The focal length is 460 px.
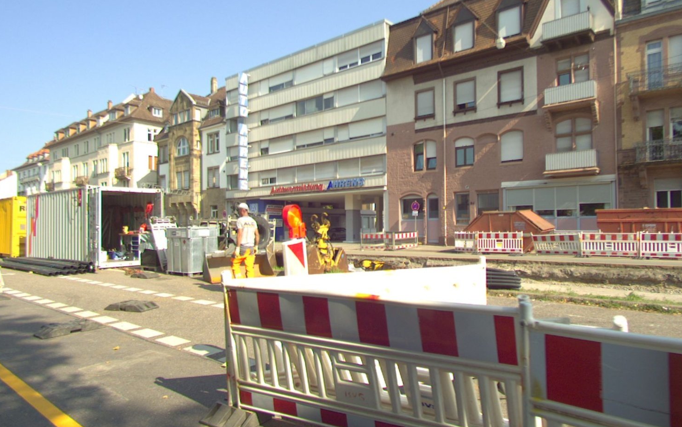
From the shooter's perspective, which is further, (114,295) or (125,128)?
(125,128)

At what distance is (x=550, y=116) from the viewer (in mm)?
26126

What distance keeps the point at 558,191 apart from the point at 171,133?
40979 millimetres

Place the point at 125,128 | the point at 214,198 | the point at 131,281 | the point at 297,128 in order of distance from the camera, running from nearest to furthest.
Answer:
the point at 131,281 → the point at 297,128 → the point at 214,198 → the point at 125,128

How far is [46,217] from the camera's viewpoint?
16728 millimetres

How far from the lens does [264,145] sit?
42.8 meters

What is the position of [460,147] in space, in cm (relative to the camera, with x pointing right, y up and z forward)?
(774, 417, 3003)

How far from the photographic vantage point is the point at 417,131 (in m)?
32.0

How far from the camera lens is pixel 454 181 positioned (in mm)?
30087

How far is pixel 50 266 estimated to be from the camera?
1437 centimetres

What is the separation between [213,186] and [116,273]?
34483 mm

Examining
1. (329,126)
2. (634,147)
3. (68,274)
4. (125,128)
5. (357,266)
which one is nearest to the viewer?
(357,266)

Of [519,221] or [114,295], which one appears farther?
[519,221]

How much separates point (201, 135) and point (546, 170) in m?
35.9

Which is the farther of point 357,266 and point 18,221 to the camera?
point 18,221

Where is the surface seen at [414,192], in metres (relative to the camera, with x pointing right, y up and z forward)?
(5.07, 1.41, 31.98)

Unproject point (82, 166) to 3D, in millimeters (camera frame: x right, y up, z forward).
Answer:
(-39743, 7066, 70806)

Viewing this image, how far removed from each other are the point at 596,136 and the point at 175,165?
41.7m

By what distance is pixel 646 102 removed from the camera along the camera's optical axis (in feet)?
76.2

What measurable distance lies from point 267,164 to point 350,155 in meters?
9.95

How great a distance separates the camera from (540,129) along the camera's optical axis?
26618 mm

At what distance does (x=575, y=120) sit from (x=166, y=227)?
22255mm

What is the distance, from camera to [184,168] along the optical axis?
50068 mm
